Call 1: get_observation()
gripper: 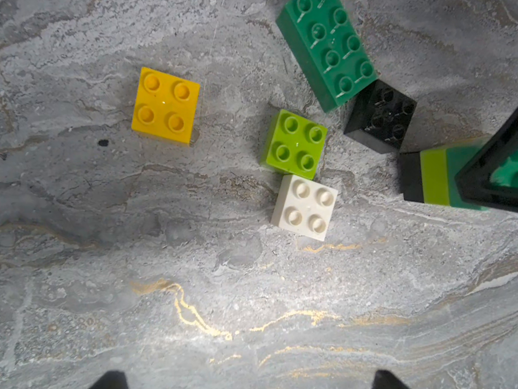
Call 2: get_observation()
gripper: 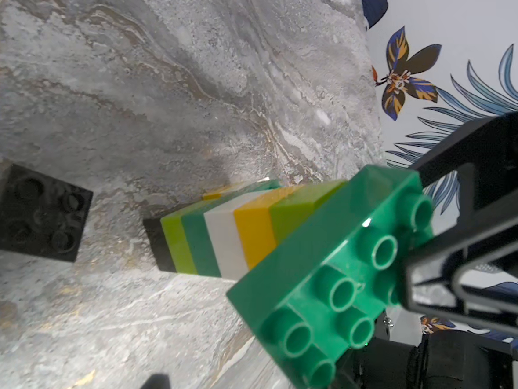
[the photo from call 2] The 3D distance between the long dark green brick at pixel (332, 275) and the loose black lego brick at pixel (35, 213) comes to 12 cm.
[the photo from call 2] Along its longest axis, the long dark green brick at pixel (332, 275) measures 6 cm.
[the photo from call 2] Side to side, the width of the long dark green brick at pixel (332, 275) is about 4 cm.
